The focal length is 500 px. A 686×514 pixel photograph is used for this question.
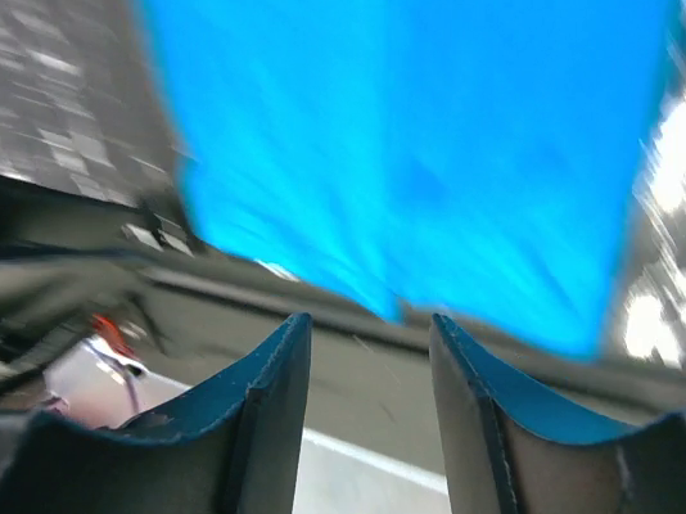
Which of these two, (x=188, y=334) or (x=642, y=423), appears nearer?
(x=642, y=423)

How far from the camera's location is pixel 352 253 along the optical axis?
0.862ft

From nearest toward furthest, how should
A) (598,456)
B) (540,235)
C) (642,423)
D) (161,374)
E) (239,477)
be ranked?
(598,456) → (239,477) → (540,235) → (642,423) → (161,374)

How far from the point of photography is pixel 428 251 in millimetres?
234

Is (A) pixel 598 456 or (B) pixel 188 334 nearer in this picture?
(A) pixel 598 456

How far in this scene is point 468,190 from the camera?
207mm

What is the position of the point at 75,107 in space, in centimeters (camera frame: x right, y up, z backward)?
(-17.2, 9.6, -33.2)

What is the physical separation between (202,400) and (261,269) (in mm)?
245

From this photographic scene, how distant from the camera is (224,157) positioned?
0.898 ft

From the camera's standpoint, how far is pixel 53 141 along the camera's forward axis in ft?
1.214

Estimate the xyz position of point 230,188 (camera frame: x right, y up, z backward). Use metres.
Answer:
(-0.062, 0.038, -0.284)

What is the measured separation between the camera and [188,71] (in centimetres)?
25.5

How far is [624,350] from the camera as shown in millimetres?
219

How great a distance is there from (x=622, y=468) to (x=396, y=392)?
291 mm

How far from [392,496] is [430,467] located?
0.253 feet

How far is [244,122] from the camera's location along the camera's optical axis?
0.254 metres

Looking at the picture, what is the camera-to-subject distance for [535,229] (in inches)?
7.77

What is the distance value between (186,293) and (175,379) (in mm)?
145

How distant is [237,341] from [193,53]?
221 mm

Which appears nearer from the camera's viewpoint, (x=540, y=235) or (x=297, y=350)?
(x=297, y=350)

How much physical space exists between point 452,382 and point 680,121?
12.4 cm

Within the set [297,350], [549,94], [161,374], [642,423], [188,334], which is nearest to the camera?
[297,350]

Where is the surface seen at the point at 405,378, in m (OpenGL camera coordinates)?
(0.039, -0.076, -0.311)
